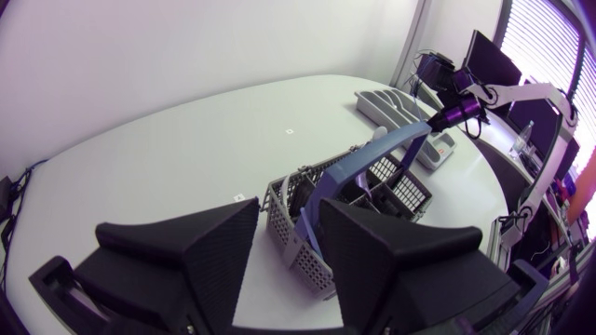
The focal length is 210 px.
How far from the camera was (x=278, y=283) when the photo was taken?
265 mm

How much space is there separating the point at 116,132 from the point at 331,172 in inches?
22.30

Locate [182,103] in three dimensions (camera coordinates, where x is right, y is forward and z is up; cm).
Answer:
(-32.2, 57.2, 14.7)

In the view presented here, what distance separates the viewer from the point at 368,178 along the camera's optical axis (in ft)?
1.020

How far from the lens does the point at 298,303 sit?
0.244 meters

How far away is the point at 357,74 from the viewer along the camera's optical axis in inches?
42.95

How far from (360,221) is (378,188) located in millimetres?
246

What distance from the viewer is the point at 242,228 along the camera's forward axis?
0.084m

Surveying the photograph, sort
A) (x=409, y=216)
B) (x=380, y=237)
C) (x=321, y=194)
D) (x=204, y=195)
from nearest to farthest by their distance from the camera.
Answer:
(x=380, y=237)
(x=321, y=194)
(x=409, y=216)
(x=204, y=195)

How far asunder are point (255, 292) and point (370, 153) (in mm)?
242

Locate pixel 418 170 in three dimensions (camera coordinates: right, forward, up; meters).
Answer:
(0.354, 0.500, -0.051)

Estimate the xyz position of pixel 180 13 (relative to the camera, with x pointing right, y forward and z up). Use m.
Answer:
(-0.276, 0.398, 0.351)

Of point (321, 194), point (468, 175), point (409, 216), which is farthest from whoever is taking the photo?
point (468, 175)

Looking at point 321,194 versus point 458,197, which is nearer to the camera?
point 321,194

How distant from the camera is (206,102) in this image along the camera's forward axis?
1.904 feet

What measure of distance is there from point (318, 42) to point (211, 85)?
0.465 metres

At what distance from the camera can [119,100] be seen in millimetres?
420

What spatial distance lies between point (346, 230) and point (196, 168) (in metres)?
0.387

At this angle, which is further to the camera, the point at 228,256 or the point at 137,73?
the point at 137,73

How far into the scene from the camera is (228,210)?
0.078 meters

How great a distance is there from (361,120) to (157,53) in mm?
628

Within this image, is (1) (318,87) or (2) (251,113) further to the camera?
(1) (318,87)

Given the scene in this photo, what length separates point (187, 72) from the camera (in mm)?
522
